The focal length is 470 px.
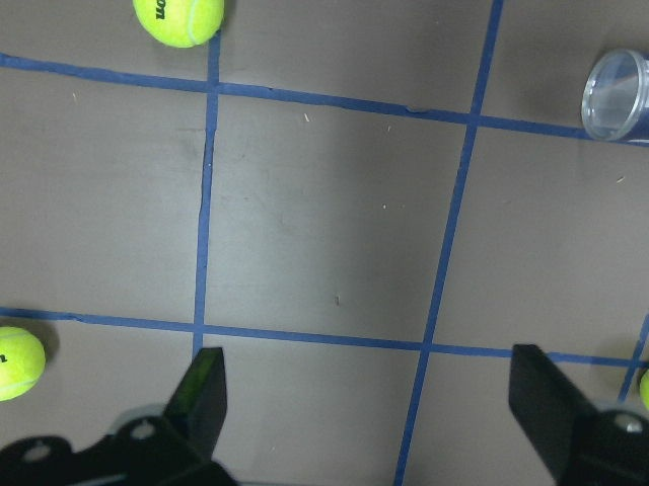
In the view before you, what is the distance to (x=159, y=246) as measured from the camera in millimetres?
459

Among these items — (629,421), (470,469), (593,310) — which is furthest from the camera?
(470,469)

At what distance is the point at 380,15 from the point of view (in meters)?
0.411

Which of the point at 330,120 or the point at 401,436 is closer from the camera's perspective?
the point at 330,120

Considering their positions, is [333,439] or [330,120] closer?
[330,120]

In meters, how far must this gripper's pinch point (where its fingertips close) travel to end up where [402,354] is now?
0.365

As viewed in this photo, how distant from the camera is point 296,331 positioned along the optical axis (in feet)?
1.619

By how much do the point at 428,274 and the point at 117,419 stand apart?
368 mm

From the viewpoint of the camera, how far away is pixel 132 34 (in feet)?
1.324

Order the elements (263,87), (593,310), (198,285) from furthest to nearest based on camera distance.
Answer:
(593,310) → (198,285) → (263,87)

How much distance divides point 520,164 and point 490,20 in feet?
0.439

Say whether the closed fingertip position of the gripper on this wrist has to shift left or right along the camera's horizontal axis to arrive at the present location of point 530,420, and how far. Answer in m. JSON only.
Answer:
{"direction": "right", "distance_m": 0.042}

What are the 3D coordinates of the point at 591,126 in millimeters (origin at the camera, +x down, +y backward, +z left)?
(-107, -440, -241)

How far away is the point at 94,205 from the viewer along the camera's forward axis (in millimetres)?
443

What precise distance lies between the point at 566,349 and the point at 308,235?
0.311 meters

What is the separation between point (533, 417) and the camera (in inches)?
5.01

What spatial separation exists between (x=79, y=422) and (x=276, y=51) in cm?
43.7

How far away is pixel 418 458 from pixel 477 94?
0.405m

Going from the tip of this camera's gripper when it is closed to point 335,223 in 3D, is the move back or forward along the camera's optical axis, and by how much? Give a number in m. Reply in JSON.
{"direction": "forward", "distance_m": 0.303}

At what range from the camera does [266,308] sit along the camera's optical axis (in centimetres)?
48.4

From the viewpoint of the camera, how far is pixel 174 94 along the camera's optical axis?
41.9 centimetres

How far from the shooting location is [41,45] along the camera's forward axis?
401 millimetres

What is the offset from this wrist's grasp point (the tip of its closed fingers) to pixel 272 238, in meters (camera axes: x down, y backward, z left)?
(-0.041, -0.304, 0.071)

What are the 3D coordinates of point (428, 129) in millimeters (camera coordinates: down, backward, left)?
(-105, -442, -89)

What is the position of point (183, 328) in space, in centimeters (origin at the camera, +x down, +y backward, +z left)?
(8.9, -48.5, 15.3)

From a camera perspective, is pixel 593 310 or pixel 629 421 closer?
pixel 629 421
